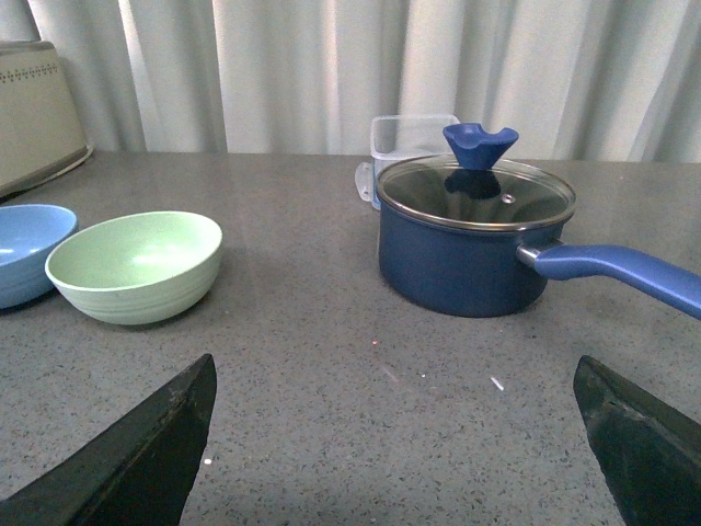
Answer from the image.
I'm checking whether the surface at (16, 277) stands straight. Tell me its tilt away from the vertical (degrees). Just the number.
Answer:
17
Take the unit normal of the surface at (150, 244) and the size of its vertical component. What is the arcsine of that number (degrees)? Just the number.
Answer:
25
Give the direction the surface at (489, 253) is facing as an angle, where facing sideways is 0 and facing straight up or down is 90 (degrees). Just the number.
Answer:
4
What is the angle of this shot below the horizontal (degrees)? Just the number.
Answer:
30
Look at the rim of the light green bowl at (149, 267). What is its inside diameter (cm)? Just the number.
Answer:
12.7
